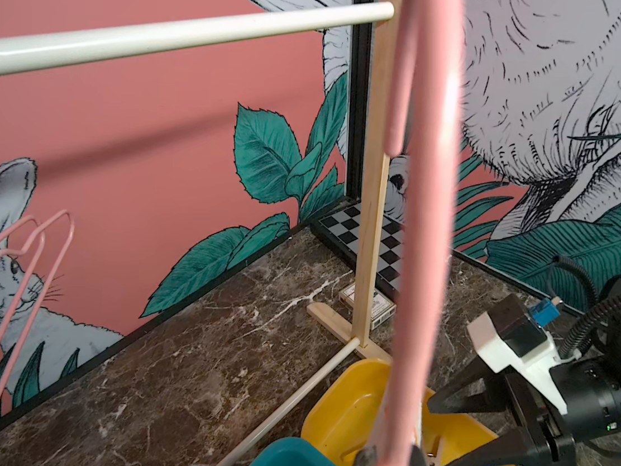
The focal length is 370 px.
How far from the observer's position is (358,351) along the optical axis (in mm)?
585

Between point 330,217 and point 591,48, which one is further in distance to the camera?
point 330,217

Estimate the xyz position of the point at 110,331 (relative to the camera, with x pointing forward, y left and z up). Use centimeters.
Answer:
(66.0, 30.7, -14.9)

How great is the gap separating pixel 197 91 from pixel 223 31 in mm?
402

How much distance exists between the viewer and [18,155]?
19.59 inches

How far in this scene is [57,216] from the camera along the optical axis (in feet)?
1.788

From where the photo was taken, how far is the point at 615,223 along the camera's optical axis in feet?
1.886

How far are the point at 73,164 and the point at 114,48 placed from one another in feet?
1.246

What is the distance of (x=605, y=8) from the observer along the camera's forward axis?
0.490 metres

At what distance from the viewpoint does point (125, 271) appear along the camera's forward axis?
2.101ft

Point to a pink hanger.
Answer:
(424, 217)

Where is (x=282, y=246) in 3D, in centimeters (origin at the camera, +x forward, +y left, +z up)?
(80.8, 5.1, -2.8)

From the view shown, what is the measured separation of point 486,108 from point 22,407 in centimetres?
85.5

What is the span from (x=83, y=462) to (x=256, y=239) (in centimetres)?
43.8

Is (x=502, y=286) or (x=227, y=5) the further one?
(x=502, y=286)

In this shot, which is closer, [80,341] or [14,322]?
[14,322]

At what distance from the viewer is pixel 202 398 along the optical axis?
1.824ft

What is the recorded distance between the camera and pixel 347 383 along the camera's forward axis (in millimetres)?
497
